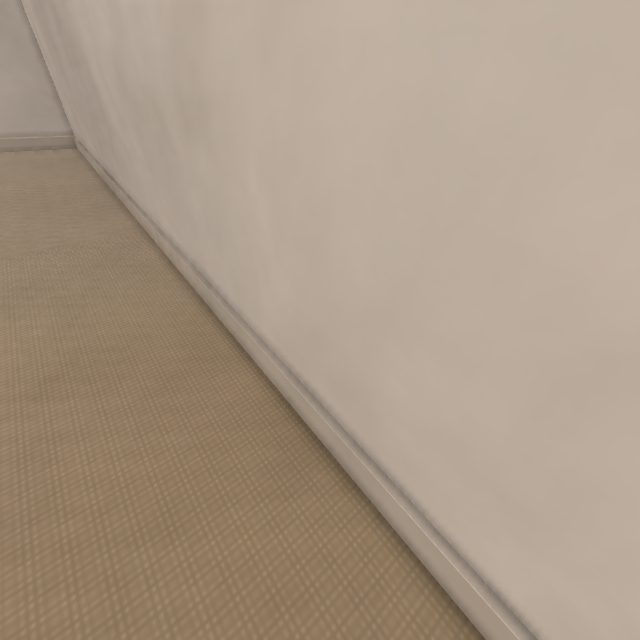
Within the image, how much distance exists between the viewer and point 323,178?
1.271 ft

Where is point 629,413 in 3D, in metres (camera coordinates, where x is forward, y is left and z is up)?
(0.224, -0.233, -0.070)

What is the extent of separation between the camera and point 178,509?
555 mm

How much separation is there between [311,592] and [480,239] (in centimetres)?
57.4

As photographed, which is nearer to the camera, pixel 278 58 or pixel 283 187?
pixel 278 58

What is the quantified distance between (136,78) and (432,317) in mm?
1025

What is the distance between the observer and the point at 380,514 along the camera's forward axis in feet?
1.869

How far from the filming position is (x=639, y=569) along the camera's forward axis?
259 mm

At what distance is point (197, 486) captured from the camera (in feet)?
1.925

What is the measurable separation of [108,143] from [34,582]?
1760 mm

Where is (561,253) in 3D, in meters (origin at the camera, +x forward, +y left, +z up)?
(0.221, -0.179, 0.049)

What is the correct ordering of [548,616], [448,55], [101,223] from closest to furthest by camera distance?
[448,55], [548,616], [101,223]

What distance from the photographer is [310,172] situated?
1.321 feet

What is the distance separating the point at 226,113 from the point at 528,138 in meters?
0.491

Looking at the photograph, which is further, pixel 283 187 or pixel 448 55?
pixel 283 187

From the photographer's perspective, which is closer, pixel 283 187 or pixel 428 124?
pixel 428 124

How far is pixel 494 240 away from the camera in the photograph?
0.831 feet

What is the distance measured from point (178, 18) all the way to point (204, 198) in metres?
0.318

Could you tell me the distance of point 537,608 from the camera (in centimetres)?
37.0

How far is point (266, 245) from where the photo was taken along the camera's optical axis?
57.7 centimetres

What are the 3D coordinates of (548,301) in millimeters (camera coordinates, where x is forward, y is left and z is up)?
(239, -183, 15)

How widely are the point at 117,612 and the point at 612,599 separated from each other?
2.072 feet

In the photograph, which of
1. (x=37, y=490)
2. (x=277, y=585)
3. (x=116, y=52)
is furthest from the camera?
(x=116, y=52)
